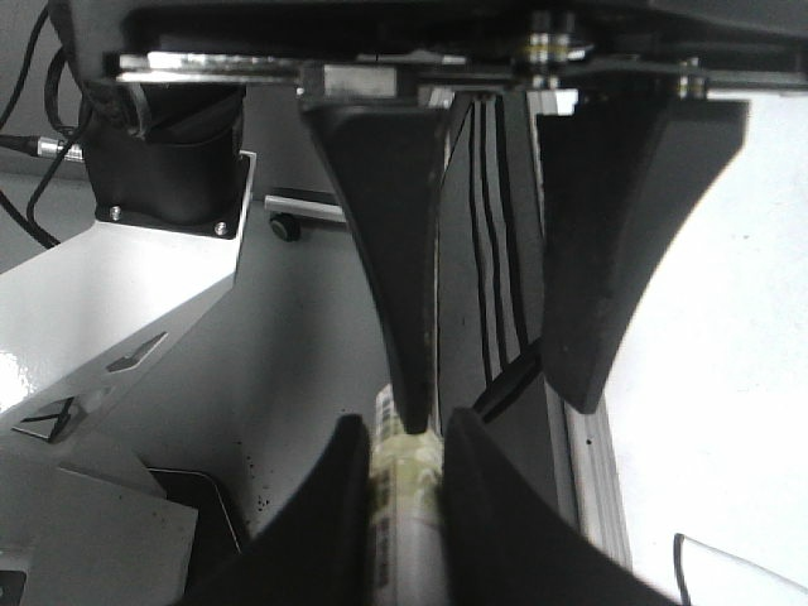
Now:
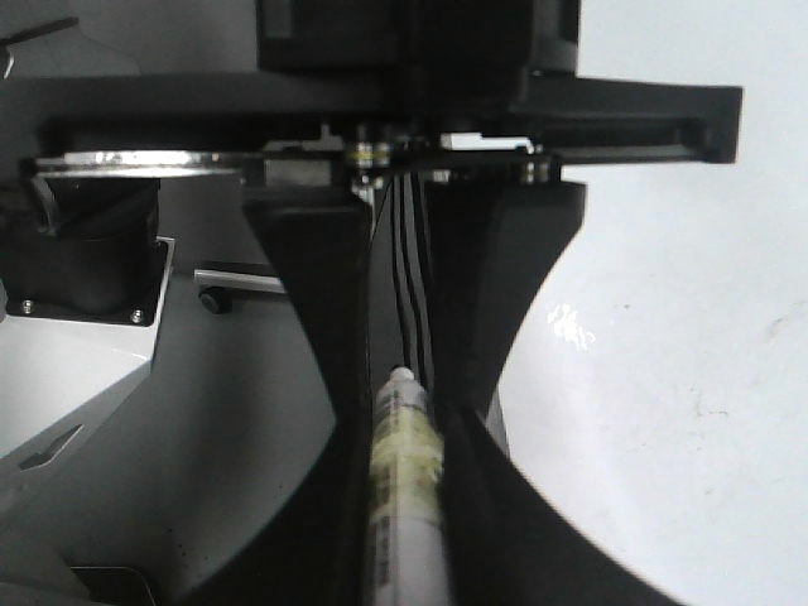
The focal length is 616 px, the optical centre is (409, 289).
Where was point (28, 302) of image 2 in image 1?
[116, 208]
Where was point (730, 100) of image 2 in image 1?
moved
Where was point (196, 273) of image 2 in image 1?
[267, 199]
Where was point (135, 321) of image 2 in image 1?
[219, 233]
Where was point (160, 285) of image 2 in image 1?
[243, 200]
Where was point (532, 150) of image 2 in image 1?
moved
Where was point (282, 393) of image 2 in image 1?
[347, 321]
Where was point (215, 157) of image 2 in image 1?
moved
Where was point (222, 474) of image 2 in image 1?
[289, 394]
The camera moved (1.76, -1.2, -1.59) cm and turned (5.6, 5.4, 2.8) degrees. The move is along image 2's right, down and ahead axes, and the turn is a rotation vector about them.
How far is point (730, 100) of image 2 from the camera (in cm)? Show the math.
In image 1: it moved, so can't triangulate
Depth ≈ 14.0 cm
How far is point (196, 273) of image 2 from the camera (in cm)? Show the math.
In image 1: (267, 199)
Lens distortion: small
With the camera's turn undone = (267, 199) rotated by (-5.6, -5.4, -2.8) degrees = (203, 267)
Disparity in x = 203 - 196 = 7 px, too small to triangulate
Depth ≈ 130.0 cm
